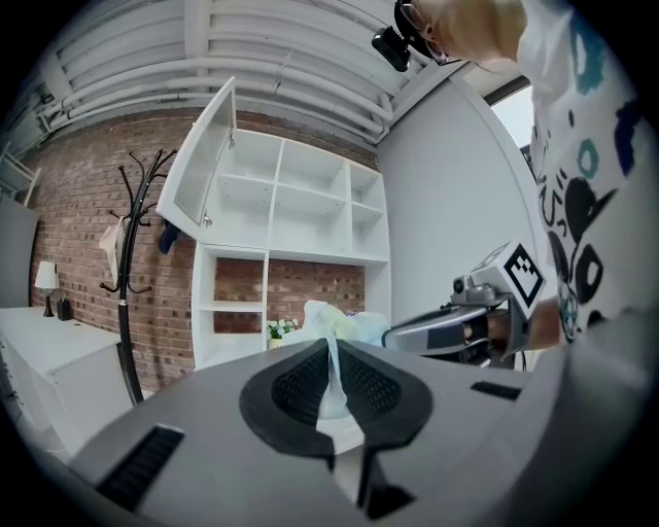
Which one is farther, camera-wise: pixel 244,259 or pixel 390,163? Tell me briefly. Between pixel 244,259 and pixel 390,163, the greater distance from the camera belongs to pixel 390,163.
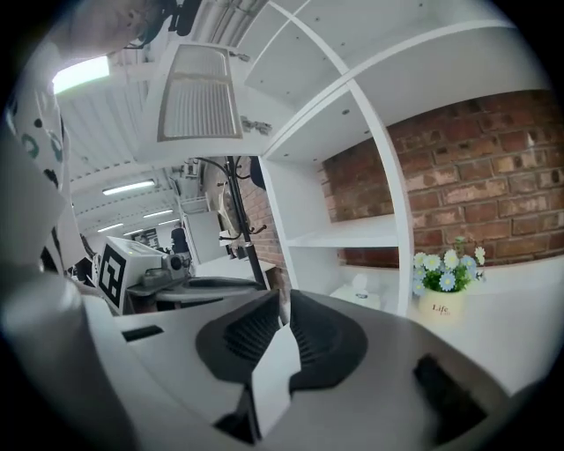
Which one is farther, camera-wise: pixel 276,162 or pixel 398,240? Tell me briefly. Between pixel 276,162 and pixel 398,240, the greater distance from the camera belongs to pixel 276,162.
